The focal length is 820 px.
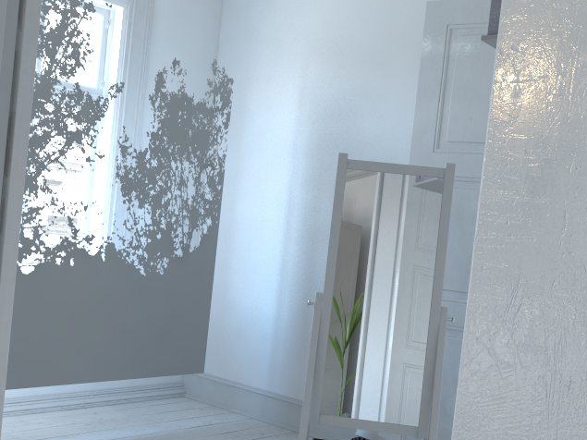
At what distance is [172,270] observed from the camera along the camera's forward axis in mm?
4485

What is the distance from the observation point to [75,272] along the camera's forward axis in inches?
157

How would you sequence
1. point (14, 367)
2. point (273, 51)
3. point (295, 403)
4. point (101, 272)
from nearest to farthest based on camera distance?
1. point (14, 367)
2. point (101, 272)
3. point (295, 403)
4. point (273, 51)

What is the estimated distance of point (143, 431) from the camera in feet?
14.1

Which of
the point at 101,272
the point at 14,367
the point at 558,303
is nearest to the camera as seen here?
the point at 558,303

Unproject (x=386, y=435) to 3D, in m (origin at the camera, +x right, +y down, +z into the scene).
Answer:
(0.47, 1.09, 4.09)

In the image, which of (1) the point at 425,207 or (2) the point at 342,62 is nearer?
(1) the point at 425,207

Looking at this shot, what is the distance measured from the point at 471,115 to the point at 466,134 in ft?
0.31

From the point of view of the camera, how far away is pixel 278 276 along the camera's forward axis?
4.88 metres

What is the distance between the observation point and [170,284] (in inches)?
176

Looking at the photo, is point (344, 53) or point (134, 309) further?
point (344, 53)

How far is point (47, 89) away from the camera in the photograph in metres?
3.82

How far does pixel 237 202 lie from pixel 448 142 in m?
1.58

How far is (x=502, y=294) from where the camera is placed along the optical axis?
2.08 ft

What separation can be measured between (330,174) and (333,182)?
0.17ft

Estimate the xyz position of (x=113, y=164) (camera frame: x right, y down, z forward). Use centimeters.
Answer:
(-105, -33, 477)

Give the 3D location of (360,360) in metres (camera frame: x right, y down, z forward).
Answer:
(0.28, 0.58, 3.39)

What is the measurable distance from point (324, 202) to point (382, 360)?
1.49 metres

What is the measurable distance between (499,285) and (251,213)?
4.44m

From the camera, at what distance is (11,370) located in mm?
3758

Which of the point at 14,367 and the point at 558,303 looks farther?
the point at 14,367

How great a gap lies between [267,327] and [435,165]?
1506 mm

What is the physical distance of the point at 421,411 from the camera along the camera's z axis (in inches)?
132
